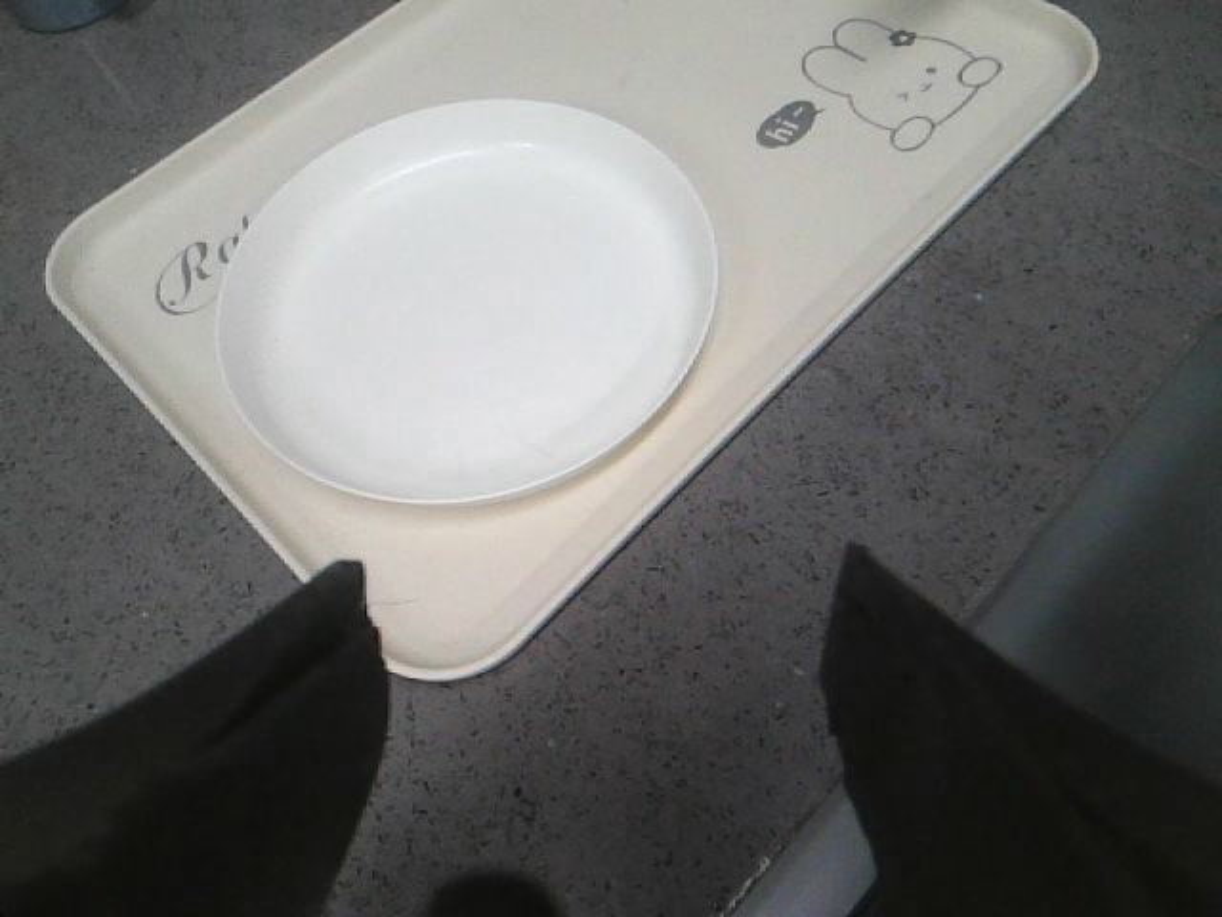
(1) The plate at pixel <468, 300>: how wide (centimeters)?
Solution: Just about 18.7 centimeters.
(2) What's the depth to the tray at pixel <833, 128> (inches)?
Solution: Its depth is about 15.4 inches.
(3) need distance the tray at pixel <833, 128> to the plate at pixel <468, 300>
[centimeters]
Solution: Roughly 16.8 centimeters in a straight line.
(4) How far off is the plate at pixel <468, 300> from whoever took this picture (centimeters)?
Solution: I'd say 36.4 centimeters.
